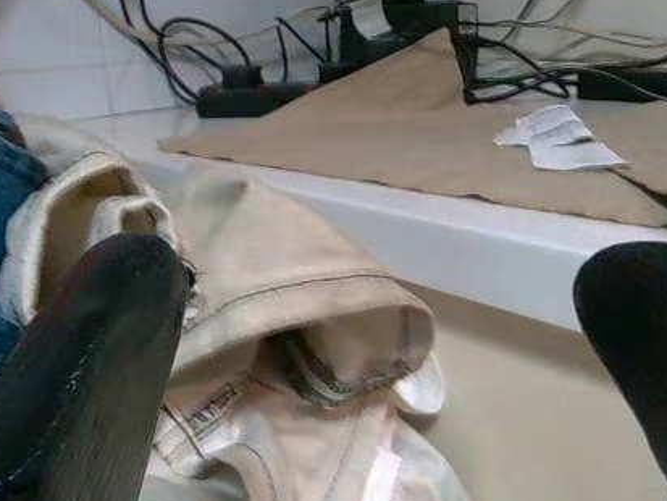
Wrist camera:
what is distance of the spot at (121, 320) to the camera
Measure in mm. 76 mm
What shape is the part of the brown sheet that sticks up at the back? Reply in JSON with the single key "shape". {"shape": "triangular"}
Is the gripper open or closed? It is open
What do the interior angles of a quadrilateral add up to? They add up to 360 degrees.
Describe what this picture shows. Between two black gripper fingers, a crumpled cream garment lies in front of a white ledge that holds a brown sheet, some white paper and a tangle of cables.
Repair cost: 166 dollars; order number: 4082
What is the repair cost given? 166 dollars
